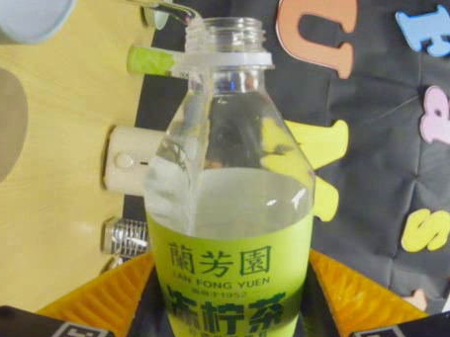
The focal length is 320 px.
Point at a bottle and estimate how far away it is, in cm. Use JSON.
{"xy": [230, 181], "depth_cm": 9.5}
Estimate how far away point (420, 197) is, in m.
0.95
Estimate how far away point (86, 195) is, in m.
0.44
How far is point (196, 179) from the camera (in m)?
0.10
